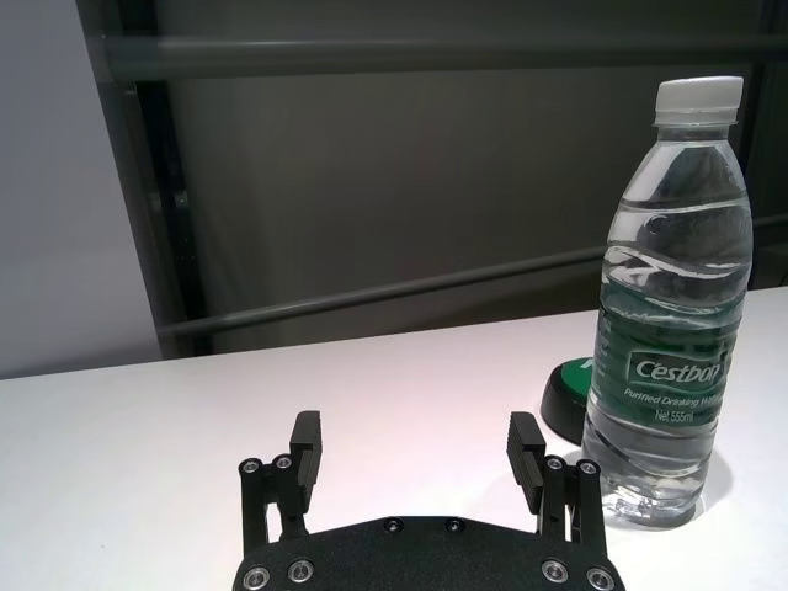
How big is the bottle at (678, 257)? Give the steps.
True span ≈ 21.9 cm
Edges: (629, 519), (712, 77)
Span in the image = sqrt((712 - 629)^2 + (519 - 77)^2) = 450 px
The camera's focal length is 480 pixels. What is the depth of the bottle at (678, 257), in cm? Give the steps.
Distance from the camera = focal length * true span / span in the image = 480 * 21.9 / 450 = 23.4 cm
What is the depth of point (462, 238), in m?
1.021
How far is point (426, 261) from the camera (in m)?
1.014
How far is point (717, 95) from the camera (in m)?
0.200
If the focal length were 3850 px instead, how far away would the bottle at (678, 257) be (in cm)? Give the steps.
Distance from the camera = focal length * true span / span in the image = 3850 * 21.9 / 450 = 187.4 cm
